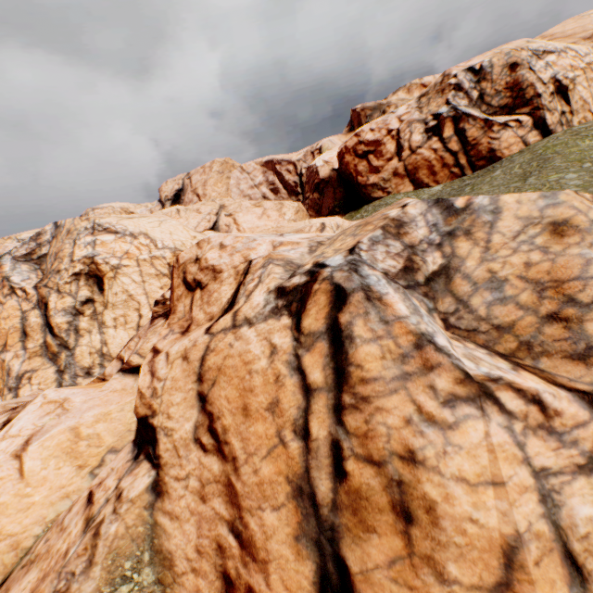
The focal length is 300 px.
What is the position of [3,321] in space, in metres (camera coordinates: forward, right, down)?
(19.95, -19.73, 1.65)

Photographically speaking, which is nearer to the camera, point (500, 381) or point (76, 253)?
point (500, 381)

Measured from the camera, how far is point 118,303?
67.0 ft

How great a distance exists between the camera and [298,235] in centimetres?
959

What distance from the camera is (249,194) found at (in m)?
73.8

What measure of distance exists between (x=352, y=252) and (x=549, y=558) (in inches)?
209

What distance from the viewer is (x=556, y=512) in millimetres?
3836

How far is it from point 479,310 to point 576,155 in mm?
33647

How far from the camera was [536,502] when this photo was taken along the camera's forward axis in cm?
384

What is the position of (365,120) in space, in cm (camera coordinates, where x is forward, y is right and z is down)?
(6094, 1419, -3609)

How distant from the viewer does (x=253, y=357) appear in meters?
6.36

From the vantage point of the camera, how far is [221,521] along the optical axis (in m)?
6.02

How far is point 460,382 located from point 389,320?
53.8 inches

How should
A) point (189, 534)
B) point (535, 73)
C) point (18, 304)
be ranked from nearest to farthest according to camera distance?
point (189, 534) < point (18, 304) < point (535, 73)

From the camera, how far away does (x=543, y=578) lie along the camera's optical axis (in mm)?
3537

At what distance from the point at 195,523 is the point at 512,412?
637 cm

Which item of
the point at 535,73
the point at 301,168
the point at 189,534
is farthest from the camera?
the point at 301,168

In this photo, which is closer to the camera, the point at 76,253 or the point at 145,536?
the point at 145,536

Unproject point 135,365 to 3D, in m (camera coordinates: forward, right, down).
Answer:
(11.20, -6.07, 2.61)

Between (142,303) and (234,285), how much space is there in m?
15.4

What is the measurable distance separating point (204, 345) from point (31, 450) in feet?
22.4

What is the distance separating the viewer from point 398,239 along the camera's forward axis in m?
6.58

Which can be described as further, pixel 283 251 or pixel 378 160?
pixel 378 160
